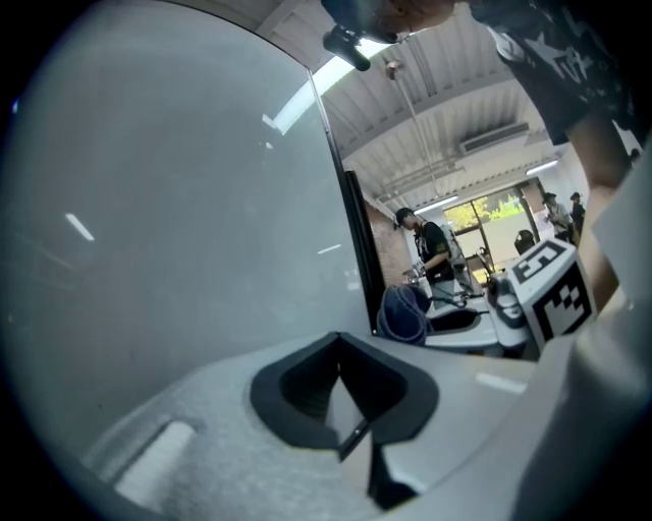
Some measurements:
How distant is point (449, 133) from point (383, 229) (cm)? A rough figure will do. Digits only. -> 194
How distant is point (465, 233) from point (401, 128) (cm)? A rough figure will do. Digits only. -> 362
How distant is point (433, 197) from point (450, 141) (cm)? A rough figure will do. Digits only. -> 211
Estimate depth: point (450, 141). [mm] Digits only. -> 1691
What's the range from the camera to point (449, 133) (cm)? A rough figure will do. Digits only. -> 154
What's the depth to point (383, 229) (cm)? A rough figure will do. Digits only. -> 277
